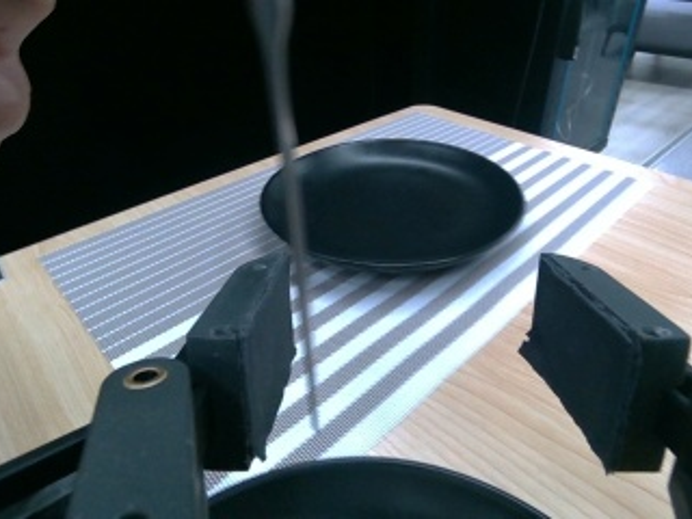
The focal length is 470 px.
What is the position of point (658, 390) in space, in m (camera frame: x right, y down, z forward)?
(0.048, 0.020, 0.068)

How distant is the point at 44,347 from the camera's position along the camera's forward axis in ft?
0.98

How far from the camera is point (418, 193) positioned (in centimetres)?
41.5

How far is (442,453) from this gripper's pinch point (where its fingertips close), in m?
0.14

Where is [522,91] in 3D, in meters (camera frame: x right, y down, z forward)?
(0.511, -0.485, 1.326)

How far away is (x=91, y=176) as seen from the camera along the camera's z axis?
40.88 inches

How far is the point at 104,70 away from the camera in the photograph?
0.97m

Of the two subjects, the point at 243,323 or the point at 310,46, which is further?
the point at 310,46

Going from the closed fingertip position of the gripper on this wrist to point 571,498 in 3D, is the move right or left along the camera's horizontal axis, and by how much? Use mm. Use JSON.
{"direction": "right", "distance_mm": 84}

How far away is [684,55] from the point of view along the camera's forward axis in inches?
102.42

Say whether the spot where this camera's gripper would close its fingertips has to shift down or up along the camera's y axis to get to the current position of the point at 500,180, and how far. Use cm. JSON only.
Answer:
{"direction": "up", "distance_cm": 7.4}

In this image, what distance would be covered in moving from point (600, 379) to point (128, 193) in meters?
1.17

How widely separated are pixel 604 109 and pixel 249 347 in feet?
6.74

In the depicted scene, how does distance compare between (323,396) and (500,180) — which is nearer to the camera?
(323,396)

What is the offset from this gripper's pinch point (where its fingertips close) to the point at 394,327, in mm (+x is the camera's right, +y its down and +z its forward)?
(15, 36, 183)

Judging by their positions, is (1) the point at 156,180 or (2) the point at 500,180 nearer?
(2) the point at 500,180

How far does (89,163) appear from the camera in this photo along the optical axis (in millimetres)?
1023

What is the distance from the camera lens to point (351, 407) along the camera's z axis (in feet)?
0.81

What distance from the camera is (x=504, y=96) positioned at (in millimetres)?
1361

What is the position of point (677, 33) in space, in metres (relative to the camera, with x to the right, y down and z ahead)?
(1.894, -1.291, 2.547)

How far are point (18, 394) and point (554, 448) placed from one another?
28.7 centimetres

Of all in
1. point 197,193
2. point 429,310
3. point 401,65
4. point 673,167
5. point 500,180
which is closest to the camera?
point 429,310

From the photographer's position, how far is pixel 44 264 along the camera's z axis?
0.37 metres

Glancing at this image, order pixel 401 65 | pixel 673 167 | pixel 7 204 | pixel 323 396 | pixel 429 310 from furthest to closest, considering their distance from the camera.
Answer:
1. pixel 673 167
2. pixel 401 65
3. pixel 7 204
4. pixel 429 310
5. pixel 323 396

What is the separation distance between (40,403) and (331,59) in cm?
125.4

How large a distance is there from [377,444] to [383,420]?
0.01 m

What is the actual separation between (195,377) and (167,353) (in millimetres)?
234
